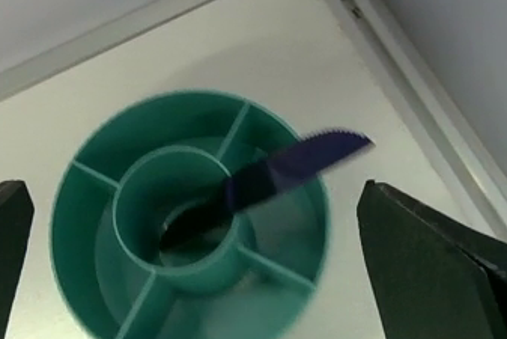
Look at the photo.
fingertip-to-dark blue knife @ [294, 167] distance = 3 inches
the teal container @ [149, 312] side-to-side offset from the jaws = left 1 inch
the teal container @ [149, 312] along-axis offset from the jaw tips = 2 inches
